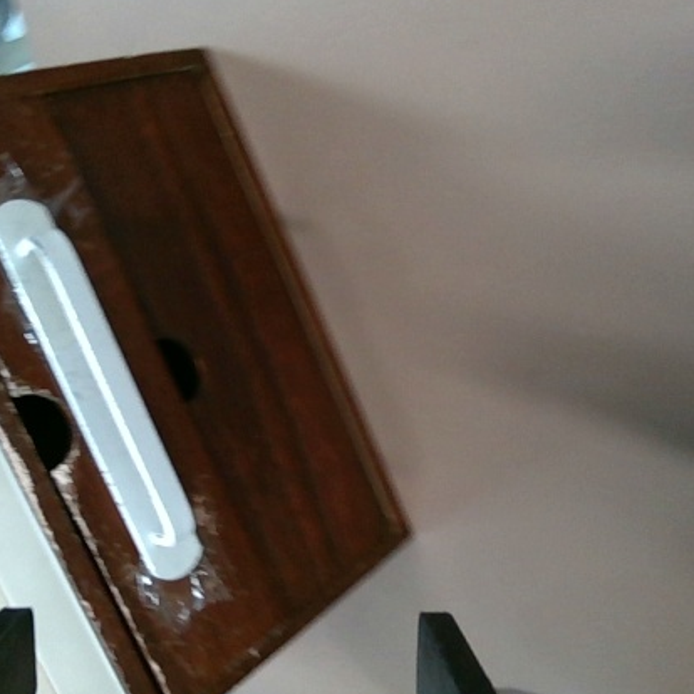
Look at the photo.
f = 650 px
### If the picture stays fixed, which way must the frame move to put the long white bar handle in the centre, right or left?
Left.

### In a 1x2 grid whose cells are indexed by decreasing x, which cell contains the long white bar handle, column 0 or column 1?
Column 1.

